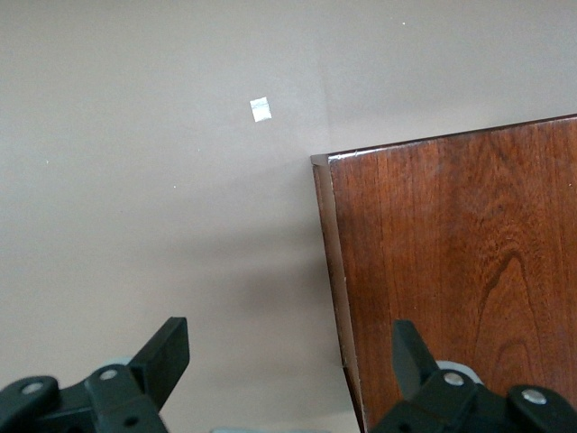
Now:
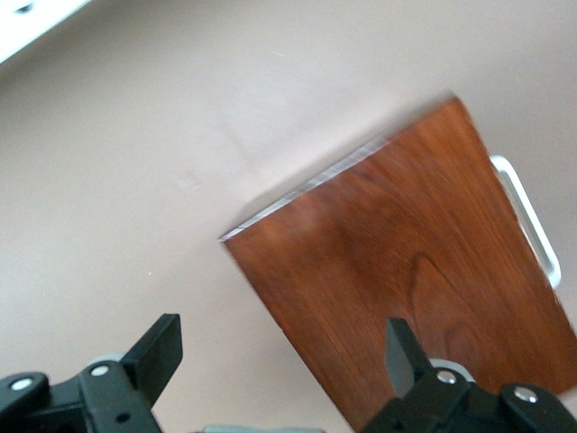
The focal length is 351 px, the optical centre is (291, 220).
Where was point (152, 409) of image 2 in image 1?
on the gripper
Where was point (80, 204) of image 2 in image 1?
[133, 84]
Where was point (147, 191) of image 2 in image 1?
[211, 100]
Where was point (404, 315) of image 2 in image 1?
[471, 311]
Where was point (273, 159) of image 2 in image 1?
[353, 122]
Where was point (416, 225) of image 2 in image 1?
[523, 222]
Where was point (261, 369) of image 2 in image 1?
[246, 333]
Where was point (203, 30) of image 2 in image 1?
out of view
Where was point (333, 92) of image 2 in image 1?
[437, 82]
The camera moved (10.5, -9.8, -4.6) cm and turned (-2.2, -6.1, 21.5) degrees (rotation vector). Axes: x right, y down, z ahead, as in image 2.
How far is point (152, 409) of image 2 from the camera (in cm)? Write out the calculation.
In image 1: it moves with the camera, so can't triangulate
Depth ≈ 8.7 cm
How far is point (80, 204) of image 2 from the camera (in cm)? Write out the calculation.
In image 1: (133, 84)
Lens distortion: small
Without the rotation = (133, 84) rotated by (2.2, 6.1, -21.5) degrees = (135, 134)
Shift in y = 134 - 204 = -70 px
Pixels from centre = 134 - 220 = -86 px
Depth = (focal length * move down - pixels from centre * move ahead) / shift = (351 * (-9.8) - (-86) * (-4.6)) / (-70) = (-3439.8 - 395.6) / (-70) = -3835.4 / (-70) = 54.8 cm
